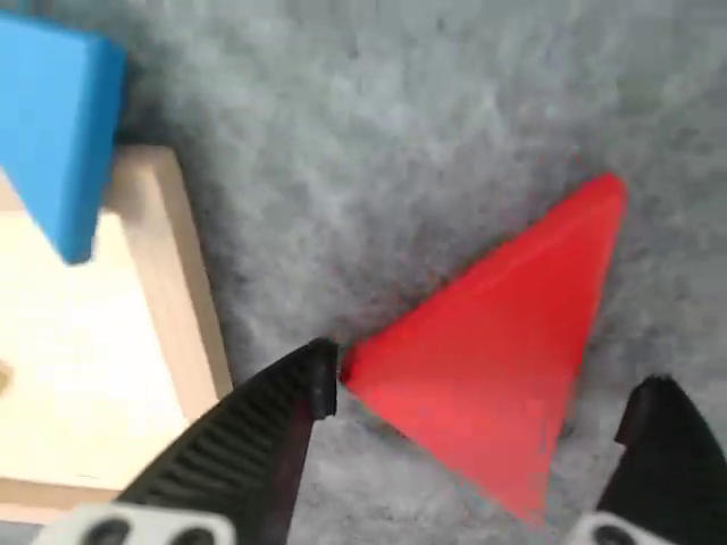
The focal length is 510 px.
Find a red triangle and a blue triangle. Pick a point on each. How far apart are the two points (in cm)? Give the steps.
Red triangle: at (501, 351), depth ~ 10.4 cm
Blue triangle: at (56, 119), depth ~ 8.1 cm
Difference in the image plane ~ 8.6 cm
Depth difference = 10.4 - 8.1 = 2.3 cm
Total distance = sqrt(difference in the image plane**2 + depth difference**2) = sqrt(8.6**2 + 2.3**2) = 8.9 cm
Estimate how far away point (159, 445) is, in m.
0.148
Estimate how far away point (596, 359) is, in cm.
11.5
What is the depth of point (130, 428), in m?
0.145
